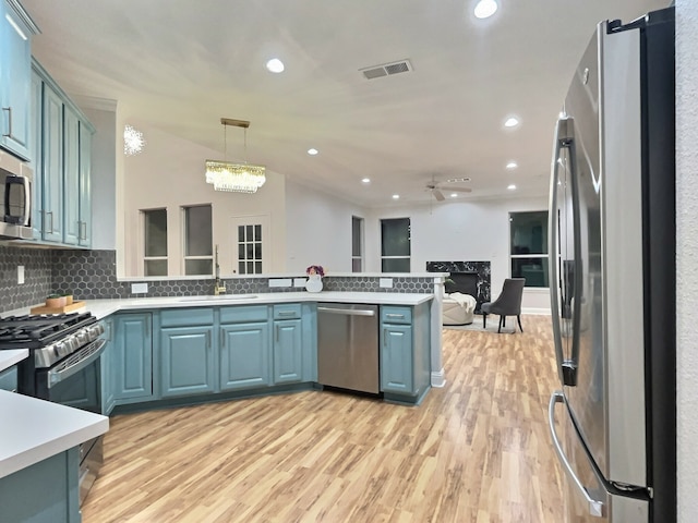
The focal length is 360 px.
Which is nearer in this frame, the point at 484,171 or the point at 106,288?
the point at 106,288

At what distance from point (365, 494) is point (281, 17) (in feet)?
8.94

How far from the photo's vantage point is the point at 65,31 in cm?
228

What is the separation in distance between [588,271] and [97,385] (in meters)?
2.51

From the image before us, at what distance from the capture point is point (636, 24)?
735mm

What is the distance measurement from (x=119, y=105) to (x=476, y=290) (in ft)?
24.4

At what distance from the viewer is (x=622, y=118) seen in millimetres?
733

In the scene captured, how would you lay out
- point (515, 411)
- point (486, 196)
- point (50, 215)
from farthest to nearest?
point (486, 196) → point (515, 411) → point (50, 215)

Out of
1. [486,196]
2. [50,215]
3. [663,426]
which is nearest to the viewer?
[663,426]

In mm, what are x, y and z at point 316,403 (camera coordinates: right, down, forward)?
(-278, 1230, 3102)

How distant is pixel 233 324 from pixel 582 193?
9.27 ft

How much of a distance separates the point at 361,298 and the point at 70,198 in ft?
7.92

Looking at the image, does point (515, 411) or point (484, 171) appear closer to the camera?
point (515, 411)

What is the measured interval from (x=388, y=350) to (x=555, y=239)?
2097 millimetres

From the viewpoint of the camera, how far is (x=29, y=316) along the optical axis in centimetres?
210

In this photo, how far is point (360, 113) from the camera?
11.5 feet

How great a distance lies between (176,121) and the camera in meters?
3.79

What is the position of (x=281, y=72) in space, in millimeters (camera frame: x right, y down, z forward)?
(-509, -1436, 2723)

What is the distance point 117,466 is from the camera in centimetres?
211

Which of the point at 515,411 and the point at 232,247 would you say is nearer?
the point at 515,411

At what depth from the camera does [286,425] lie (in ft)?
8.80

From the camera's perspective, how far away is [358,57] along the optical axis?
2529 mm

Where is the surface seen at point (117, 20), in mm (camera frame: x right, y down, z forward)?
(-1400, -1460, 2168)
